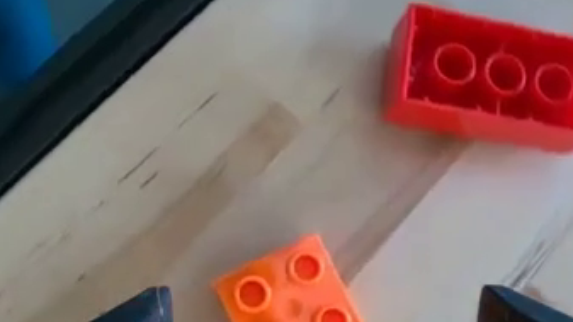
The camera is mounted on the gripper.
(1) If I'm looking through this camera, how far away is the spot at (553,147)?
Solution: ~18.0 centimetres
(2) 41 centimetres — is the spot at (216,103) closer than that to the camera? (yes/no)
Solution: Yes
(3) Is the spot at (26,130) less than 10 centimetres out from the lens? (yes/no)
Solution: No
(4) Less than 35 centimetres from the camera: is that where the spot at (555,224) is? (yes/no)
Solution: Yes
(5) is the spot at (271,171) closer than 9 centimetres to the camera
(yes/no)
Solution: No
